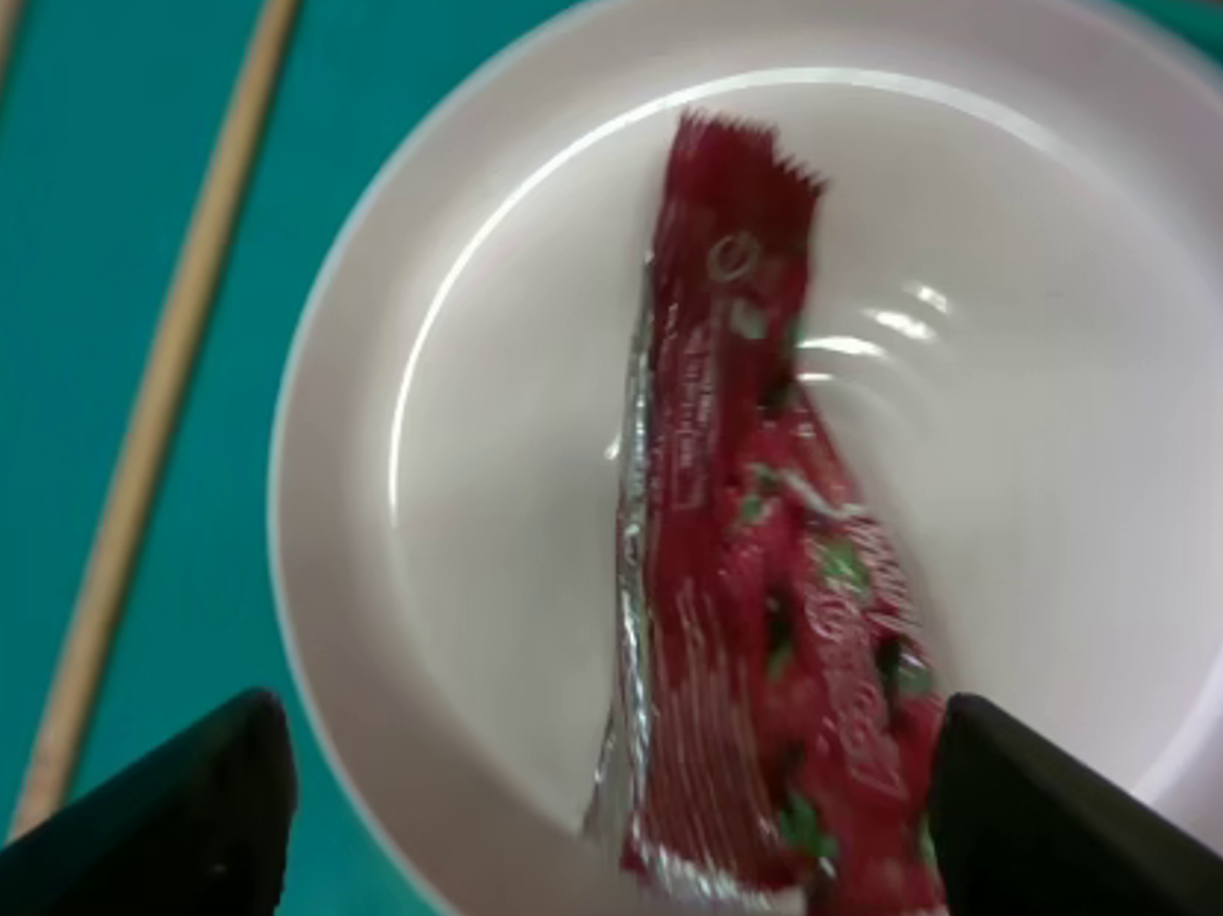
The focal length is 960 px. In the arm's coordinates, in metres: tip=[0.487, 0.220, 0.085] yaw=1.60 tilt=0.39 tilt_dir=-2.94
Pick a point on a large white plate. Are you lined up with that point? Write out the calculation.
Large white plate: at (1109, 357)
Spot straight below the gripper: (638, 577)
Error right in the image ≈ 0.080 m
Error up in the image ≈ 0.039 m
Image right, in the arm's axes = (cos(yaw), sin(yaw)) = (cos(1.60), sin(1.60)) = (-0.029, 1.000)
Image up, in the arm's axes = (-sin(yaw), cos(yaw)) = (-1.000, -0.029)
Move = error right * image right + error up * image up = 0.080 * (-0.029, 1.000) + 0.039 * (-1.000, -0.029) = (-0.041, 0.079) m
Target = tip + move = (0.487, 0.220) + (-0.041, 0.079) = (0.446, 0.299) m
Distance to move = sqrt((-0.041)^2 + 0.079^2) = 0.089 m
Lined up (within 0.02 m)? 0.089 >= 0.02, so no
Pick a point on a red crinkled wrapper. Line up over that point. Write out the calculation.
Red crinkled wrapper: at (764, 779)
Spot straight below the gripper: (638, 577)
Error right in the image ≈ 0.022 m
Error up in the image ≈ -0.034 m
Image right, in the arm's axes = (cos(yaw), sin(yaw)) = (cos(1.60), sin(1.60)) = (-0.029, 1.000)
Image up, in the arm's axes = (-sin(yaw), cos(yaw)) = (-1.000, -0.029)
Move = error right * image right + error up * image up = 0.022 * (-0.029, 1.000) + (-0.034) * (-1.000, -0.029) = (0.033, 0.023) m
Target = tip + move = (0.487, 0.220) + (0.033, 0.023) = (0.520, 0.243) m
Distance to move = sqrt(0.033^2 + 0.023^2) = 0.040 m
Lined up before moving (within 0.02 m)? 0.040 >= 0.02, so no
